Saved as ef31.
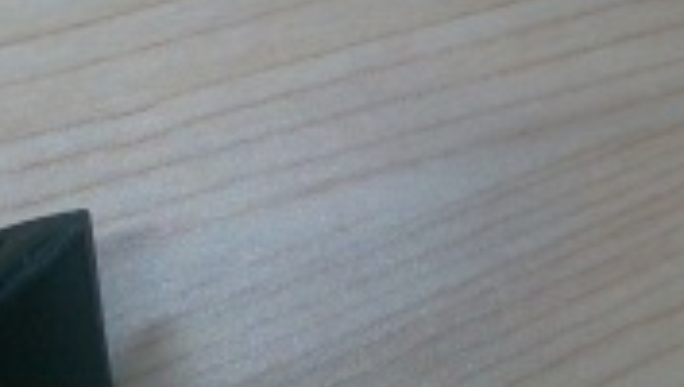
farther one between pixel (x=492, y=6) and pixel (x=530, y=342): Pixel (x=492, y=6)
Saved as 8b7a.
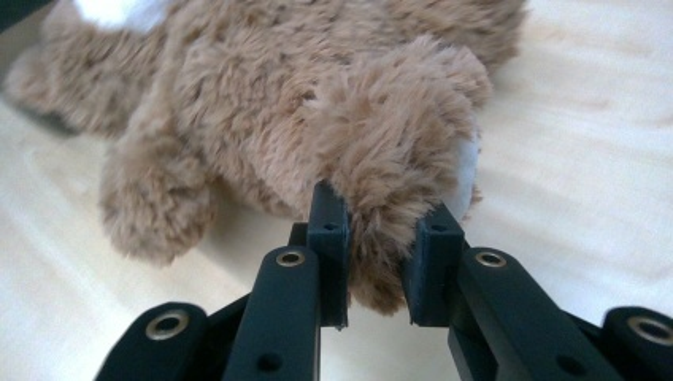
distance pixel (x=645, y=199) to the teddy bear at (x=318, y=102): 18.4 centimeters
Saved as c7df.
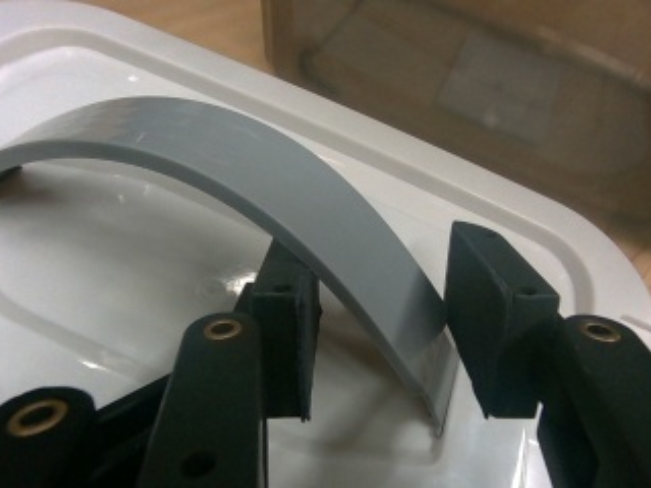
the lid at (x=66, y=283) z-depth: 12.9 centimeters
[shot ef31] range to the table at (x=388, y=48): 12.0 centimeters
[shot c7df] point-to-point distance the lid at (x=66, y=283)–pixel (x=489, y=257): 11.5 centimeters
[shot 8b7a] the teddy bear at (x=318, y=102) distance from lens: 11.7 centimeters
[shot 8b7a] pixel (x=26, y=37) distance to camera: 43.0 centimeters
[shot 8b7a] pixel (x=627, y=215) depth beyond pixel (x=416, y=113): 8.4 centimeters
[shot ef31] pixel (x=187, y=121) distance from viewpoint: 11.8 centimeters
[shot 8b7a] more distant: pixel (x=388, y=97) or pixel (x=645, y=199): Pixel (x=645, y=199)
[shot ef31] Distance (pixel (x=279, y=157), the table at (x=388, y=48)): 2.2 centimeters
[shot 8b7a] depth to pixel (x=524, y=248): 17.8 centimeters
